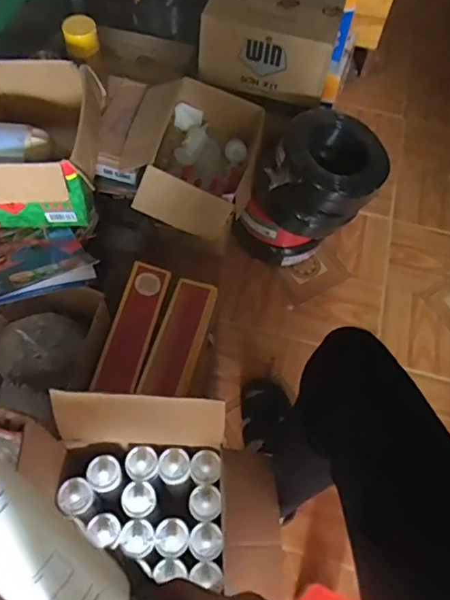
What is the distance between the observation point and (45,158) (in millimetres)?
911

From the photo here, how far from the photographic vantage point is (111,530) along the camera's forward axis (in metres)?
0.806

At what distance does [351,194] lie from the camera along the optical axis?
1.059m

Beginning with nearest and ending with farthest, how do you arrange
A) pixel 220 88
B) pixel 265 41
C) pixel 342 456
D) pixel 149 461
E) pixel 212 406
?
pixel 342 456 < pixel 212 406 < pixel 149 461 < pixel 265 41 < pixel 220 88

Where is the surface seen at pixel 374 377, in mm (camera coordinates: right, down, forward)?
(176, 89, 637)

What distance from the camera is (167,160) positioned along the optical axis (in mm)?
1161

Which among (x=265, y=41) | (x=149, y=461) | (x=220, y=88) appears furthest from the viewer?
(x=220, y=88)

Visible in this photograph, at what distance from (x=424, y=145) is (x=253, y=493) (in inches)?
41.96

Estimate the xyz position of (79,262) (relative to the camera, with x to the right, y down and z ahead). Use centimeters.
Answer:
(-25.1, -6.6, 92.6)

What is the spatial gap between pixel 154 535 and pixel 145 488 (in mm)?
63

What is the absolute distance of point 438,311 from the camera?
124.2 cm

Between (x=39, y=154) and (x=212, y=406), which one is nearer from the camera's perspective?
(x=212, y=406)

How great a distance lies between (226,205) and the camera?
3.402 feet

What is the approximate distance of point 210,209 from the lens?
104.4 cm

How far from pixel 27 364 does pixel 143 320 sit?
21.3cm

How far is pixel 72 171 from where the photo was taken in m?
0.870

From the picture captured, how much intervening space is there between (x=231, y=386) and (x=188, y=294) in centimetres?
22.6

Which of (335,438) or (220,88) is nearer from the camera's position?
(335,438)

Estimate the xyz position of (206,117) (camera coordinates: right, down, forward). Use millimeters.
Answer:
(-42, -419, 1185)

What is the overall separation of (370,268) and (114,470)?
759 millimetres

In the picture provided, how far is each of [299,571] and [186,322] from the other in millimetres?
477

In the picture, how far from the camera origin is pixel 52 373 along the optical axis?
967 mm

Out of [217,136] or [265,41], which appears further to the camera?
[217,136]
